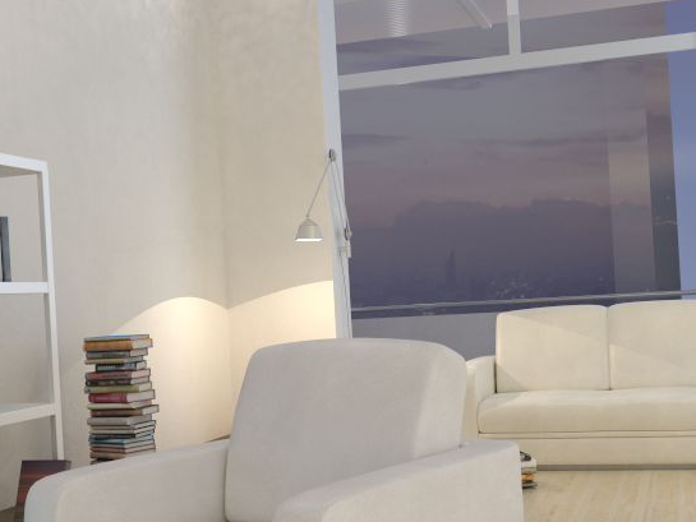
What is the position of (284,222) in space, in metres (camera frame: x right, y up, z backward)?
(-0.40, 0.24, -7.04)

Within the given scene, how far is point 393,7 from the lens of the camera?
9991mm

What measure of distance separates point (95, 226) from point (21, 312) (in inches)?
31.9

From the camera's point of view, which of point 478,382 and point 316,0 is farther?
point 316,0

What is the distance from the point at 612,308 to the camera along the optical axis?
21.7 feet

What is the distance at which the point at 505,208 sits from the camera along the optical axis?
1488 cm

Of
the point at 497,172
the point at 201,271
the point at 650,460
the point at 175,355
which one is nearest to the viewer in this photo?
the point at 650,460

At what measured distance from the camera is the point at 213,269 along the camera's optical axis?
697 cm

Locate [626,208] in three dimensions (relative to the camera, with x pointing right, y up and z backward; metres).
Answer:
(2.18, 0.41, -9.00)

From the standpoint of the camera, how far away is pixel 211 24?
720 cm

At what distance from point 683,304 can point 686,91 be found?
2956mm

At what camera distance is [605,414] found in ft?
19.4

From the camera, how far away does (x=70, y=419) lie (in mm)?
5232

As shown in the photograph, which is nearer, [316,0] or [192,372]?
[192,372]

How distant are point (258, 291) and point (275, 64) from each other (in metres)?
1.42

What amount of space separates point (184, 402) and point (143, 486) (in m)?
3.63

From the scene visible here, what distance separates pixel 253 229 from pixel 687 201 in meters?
3.68

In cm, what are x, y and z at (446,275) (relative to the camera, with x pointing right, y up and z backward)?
(125, -18, -1448)

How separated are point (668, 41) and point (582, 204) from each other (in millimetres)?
6560

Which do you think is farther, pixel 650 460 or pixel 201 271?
pixel 201 271

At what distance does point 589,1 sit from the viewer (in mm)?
10262

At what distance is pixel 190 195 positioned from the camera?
22.0 ft

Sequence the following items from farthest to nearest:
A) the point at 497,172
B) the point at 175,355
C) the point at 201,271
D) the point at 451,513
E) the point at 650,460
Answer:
the point at 497,172
the point at 201,271
the point at 175,355
the point at 650,460
the point at 451,513
